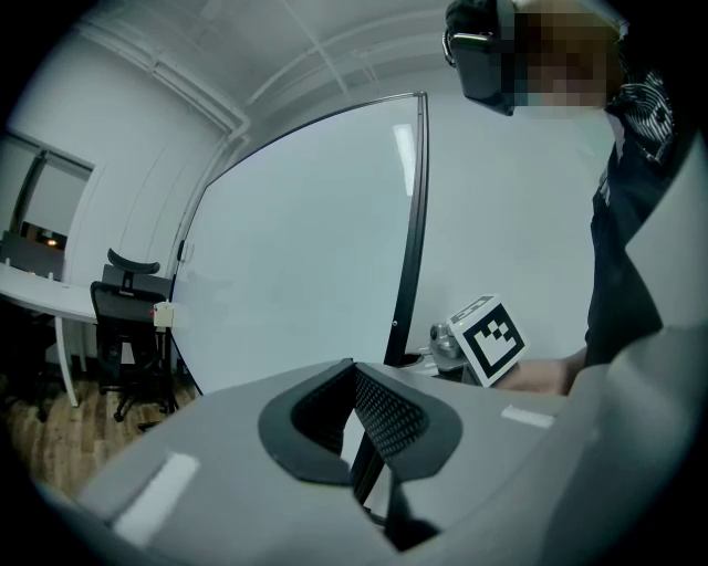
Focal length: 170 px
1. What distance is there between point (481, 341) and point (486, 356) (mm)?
Approximately 17 millimetres.
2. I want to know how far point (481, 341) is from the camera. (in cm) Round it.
Approximately 14 centimetres.
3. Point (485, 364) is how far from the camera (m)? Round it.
Approximately 0.13 metres.
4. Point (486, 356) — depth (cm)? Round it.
Approximately 13 centimetres.
